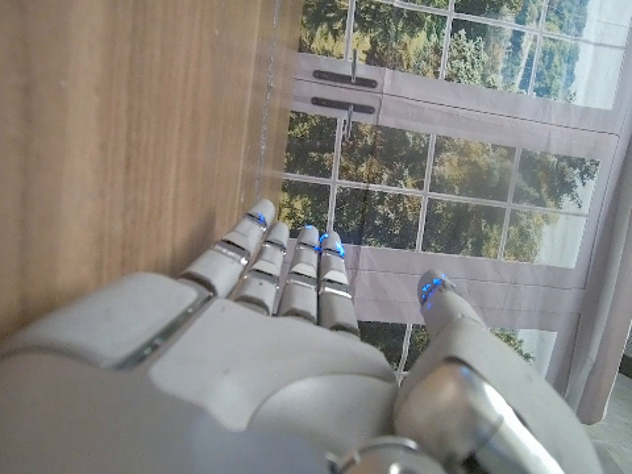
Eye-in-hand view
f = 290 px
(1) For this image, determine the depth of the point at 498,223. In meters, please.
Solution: 0.61
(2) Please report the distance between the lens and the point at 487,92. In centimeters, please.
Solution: 58
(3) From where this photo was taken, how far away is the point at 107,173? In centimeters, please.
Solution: 9
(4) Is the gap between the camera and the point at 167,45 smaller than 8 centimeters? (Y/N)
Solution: N
